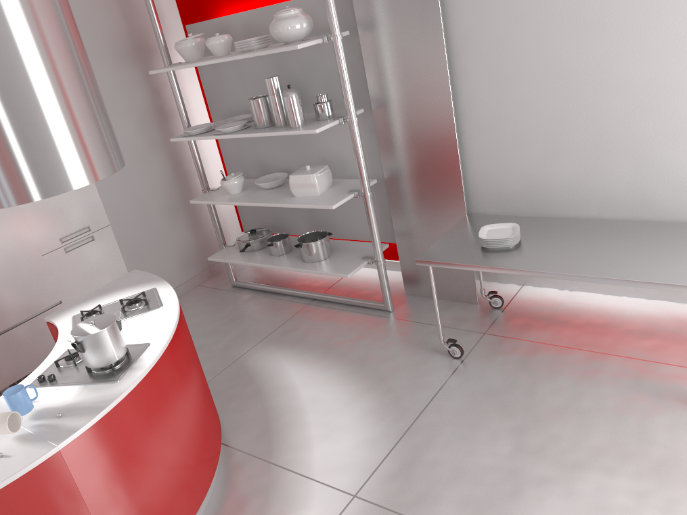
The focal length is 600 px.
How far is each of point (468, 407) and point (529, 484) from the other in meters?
0.62

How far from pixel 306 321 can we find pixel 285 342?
0.94 feet

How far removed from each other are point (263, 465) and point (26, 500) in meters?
1.29

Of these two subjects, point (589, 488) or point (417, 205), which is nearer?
point (589, 488)

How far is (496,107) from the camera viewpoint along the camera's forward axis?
11.9 ft

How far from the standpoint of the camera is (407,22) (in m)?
3.64

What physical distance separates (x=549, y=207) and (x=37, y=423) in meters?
2.96

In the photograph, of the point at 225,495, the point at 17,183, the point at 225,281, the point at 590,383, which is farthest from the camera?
the point at 225,281

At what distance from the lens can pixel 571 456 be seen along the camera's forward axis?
2788 millimetres

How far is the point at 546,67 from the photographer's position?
3347 millimetres

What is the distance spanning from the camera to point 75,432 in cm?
221

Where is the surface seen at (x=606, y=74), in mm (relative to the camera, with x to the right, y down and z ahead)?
(1397, -970, 3183)

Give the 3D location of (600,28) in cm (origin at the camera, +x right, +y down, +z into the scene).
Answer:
(133, -119, 311)

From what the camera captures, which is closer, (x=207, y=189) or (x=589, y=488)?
(x=589, y=488)

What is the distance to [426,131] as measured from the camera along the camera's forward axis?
3.88 metres

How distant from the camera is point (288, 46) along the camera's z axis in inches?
142

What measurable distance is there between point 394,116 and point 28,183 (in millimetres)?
2368

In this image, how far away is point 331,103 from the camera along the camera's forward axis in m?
4.00

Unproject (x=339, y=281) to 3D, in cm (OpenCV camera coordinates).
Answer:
(-3, 21, 505)

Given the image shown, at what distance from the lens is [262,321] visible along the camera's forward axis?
15.3ft

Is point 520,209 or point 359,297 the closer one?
point 520,209

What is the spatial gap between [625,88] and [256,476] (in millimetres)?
2792

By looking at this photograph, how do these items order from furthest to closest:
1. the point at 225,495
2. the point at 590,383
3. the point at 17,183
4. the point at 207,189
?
the point at 207,189, the point at 590,383, the point at 225,495, the point at 17,183
